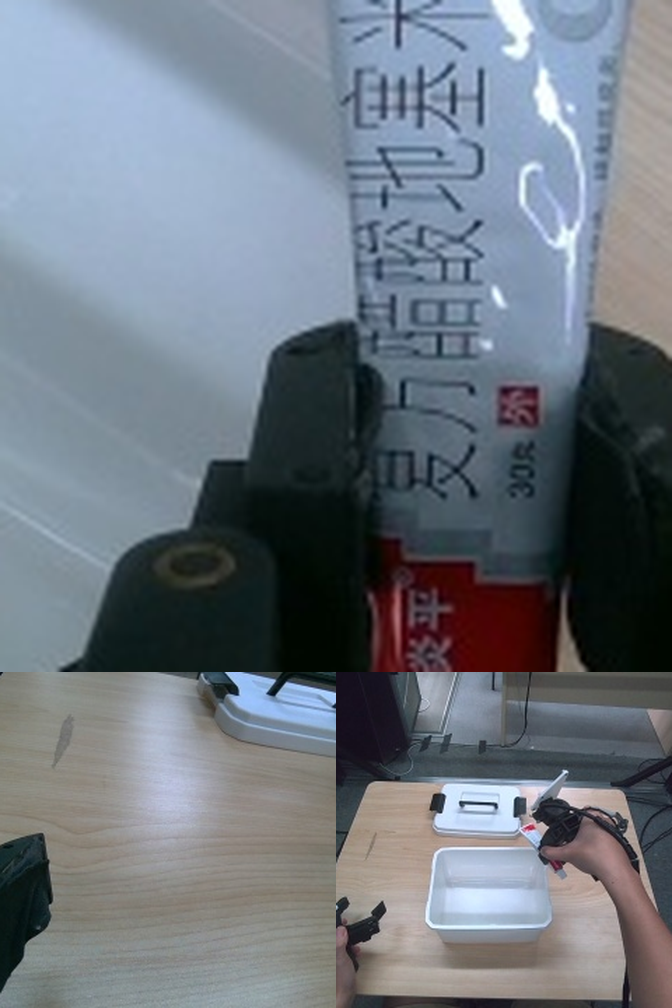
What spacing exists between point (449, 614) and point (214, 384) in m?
0.184

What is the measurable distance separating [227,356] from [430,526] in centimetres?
18.4

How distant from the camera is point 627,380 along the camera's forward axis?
0.094 metres

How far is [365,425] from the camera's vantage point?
0.093m

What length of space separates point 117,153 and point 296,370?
18.9cm

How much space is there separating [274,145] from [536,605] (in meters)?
0.190

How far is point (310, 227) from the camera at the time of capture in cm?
26.9

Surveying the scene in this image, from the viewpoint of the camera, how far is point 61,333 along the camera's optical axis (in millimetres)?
278

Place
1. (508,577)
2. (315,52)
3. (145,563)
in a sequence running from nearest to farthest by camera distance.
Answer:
(145,563) → (508,577) → (315,52)

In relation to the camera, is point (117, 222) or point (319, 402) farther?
point (117, 222)

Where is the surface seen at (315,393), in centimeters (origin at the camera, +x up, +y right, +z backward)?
(-0.5, -0.2, -9.2)

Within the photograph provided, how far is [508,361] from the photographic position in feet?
0.295

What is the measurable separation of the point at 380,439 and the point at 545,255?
23 millimetres

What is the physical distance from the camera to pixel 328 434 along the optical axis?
0.085m

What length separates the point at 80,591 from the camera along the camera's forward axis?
28.5cm

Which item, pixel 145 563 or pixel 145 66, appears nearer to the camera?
pixel 145 563

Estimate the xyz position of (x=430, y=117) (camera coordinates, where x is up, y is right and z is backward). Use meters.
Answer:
(0.018, 0.008, -0.084)

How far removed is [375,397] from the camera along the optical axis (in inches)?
3.67

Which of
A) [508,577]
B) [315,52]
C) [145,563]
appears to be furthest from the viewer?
[315,52]

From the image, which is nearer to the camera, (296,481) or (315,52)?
(296,481)

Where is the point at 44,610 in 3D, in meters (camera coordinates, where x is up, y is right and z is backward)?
(-0.077, -0.082, -0.283)

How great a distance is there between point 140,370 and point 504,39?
20.9cm

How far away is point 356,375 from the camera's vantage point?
0.095 meters
